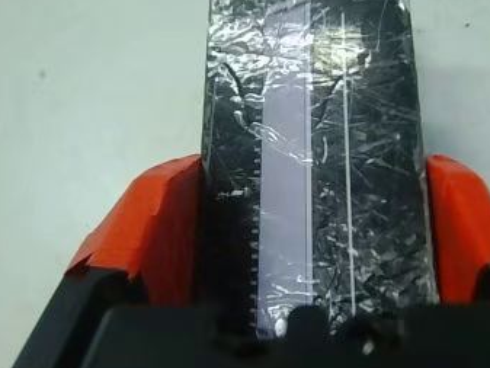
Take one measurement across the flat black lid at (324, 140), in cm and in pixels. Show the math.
True span ≈ 6.0 cm
Edges: (201, 152), (420, 132)
Span in the image = √((420 − 201)² + (152 − 132)²) = 220 px
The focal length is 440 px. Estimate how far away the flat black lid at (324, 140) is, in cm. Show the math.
Distance = focal length × true span ÷ span in the image = 440 × 6.0 ÷ 220 = 12.0 cm
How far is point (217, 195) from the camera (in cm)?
11.8
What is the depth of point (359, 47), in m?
0.123
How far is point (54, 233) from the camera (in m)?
0.151
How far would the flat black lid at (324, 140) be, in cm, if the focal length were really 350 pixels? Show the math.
Distance = focal length × true span ÷ span in the image = 350 × 6.0 ÷ 220 = 9.5 cm
